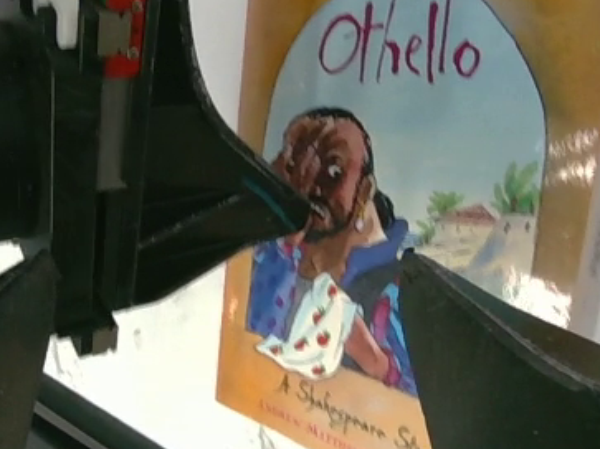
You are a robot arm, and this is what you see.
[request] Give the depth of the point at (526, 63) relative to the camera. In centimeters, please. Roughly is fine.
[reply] About 19 centimeters
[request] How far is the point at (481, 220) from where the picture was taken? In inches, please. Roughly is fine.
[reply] About 8 inches
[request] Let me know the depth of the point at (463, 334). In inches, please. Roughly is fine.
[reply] About 4 inches
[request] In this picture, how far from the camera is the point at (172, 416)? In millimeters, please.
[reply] About 304 millimeters
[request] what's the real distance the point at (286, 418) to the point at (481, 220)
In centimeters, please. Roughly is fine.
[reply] About 11 centimeters
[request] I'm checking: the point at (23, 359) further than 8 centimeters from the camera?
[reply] Yep
